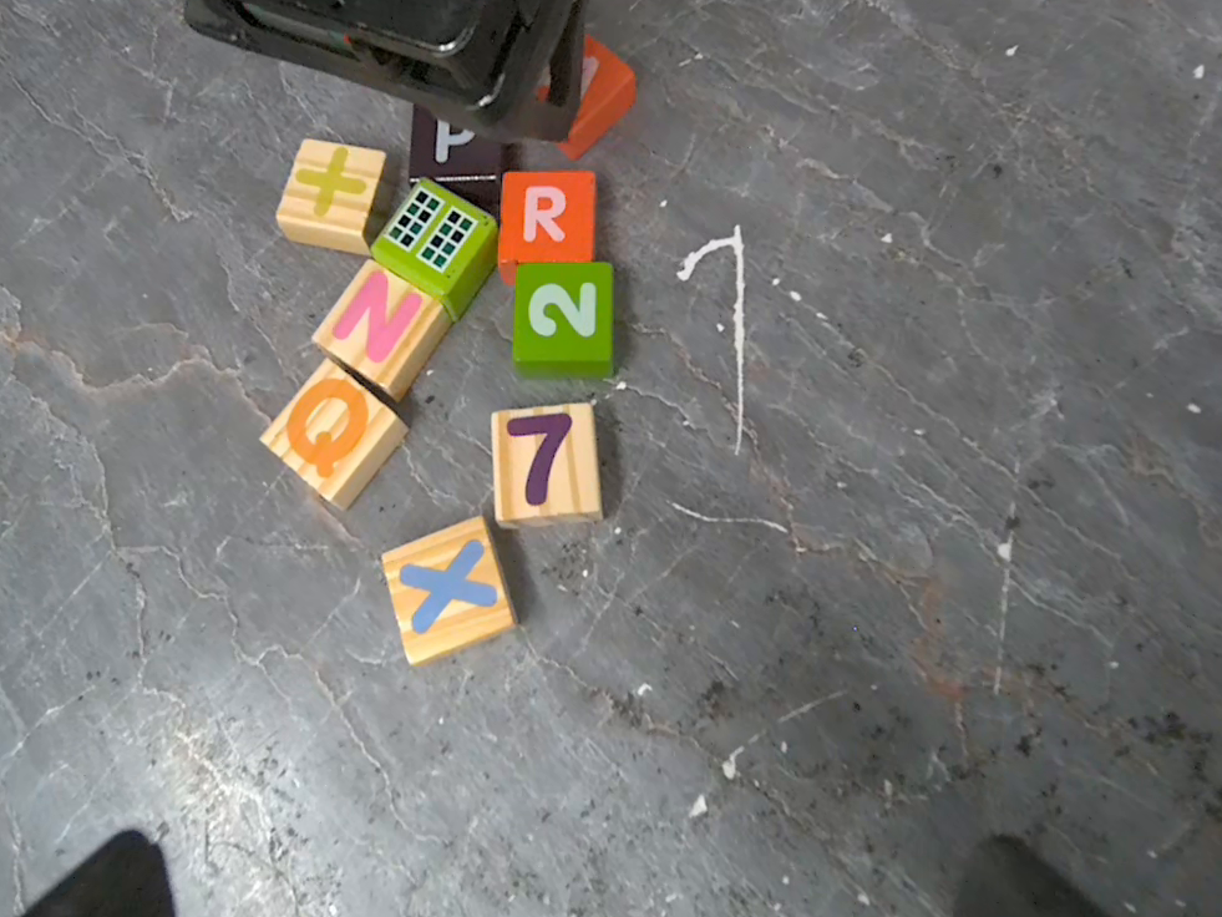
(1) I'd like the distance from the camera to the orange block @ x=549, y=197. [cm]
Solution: 25.8 cm
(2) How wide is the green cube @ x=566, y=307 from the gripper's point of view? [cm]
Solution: 3.0 cm
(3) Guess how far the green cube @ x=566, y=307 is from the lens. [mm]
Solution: 246 mm
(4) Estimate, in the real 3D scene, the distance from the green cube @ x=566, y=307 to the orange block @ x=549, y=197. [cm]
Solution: 3.5 cm
